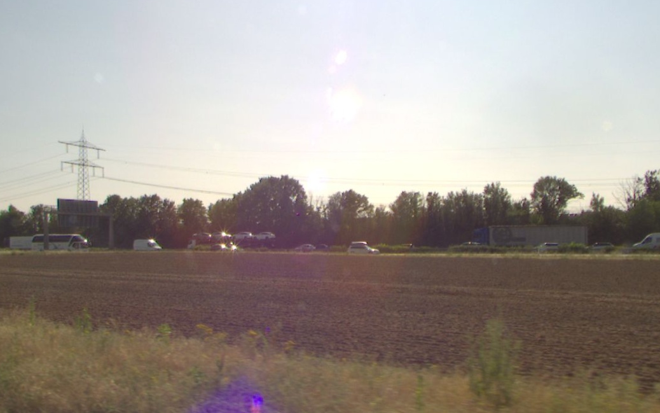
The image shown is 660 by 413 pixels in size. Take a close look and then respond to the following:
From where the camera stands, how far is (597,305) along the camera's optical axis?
20.2 m

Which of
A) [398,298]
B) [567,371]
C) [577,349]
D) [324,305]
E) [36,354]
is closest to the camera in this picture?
[36,354]

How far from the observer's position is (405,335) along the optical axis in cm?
1221

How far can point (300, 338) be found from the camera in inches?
452

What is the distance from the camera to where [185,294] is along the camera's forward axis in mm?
20663

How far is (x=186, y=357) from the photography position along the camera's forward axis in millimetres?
6769

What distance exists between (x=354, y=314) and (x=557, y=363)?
21.2ft

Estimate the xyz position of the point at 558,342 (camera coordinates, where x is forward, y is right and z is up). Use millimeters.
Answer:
(11802, 4206, -2428)

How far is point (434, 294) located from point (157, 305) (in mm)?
11093

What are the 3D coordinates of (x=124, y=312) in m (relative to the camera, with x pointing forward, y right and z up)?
(15.05, -5.11, -2.52)

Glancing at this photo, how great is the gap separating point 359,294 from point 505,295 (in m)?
5.49

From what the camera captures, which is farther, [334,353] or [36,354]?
[334,353]

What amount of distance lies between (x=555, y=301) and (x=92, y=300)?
15251 millimetres

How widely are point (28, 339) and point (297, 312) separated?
8.71 meters

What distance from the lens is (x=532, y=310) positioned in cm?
1762

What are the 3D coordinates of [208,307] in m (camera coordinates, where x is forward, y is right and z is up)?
(16.61, -3.32, -2.63)

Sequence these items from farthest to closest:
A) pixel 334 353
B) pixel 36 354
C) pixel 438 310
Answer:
pixel 438 310, pixel 334 353, pixel 36 354

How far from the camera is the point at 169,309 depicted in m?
15.8

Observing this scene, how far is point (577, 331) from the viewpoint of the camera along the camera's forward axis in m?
13.3

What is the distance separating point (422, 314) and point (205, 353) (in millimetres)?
9848

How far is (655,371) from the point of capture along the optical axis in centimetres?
932

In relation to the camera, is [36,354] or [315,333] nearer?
[36,354]

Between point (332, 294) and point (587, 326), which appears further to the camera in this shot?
point (332, 294)
